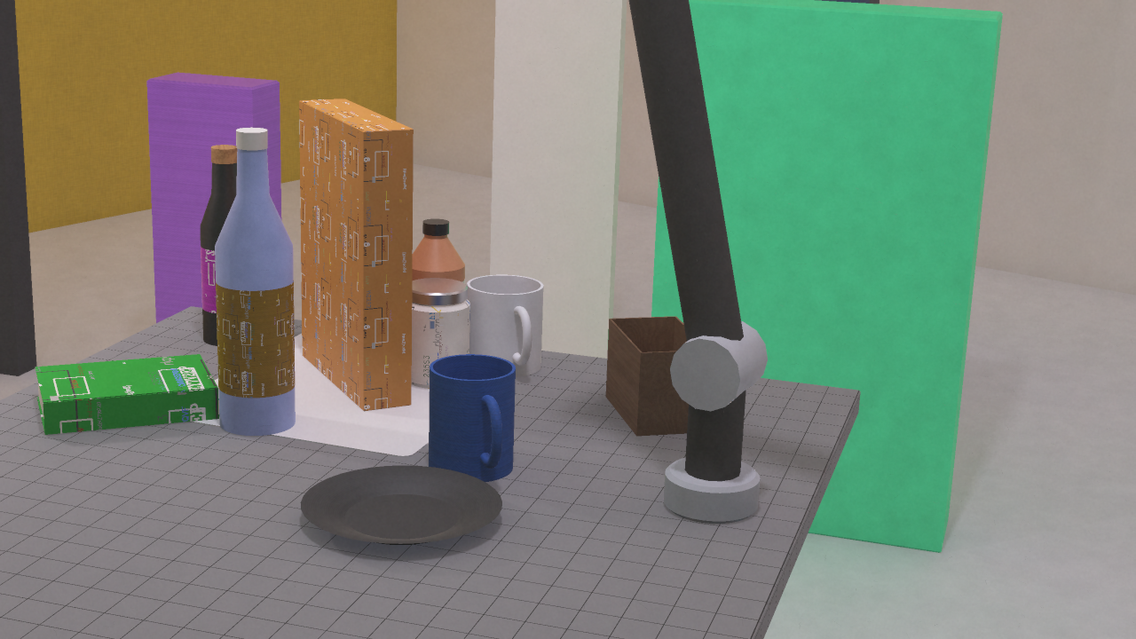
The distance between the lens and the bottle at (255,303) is 5 ft.
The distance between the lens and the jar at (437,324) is 6 ft.
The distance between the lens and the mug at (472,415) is 5 ft.
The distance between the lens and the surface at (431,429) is 5 ft.
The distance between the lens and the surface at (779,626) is 8 ft.
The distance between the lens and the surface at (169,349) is 6 ft.
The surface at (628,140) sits 18 ft from the camera.
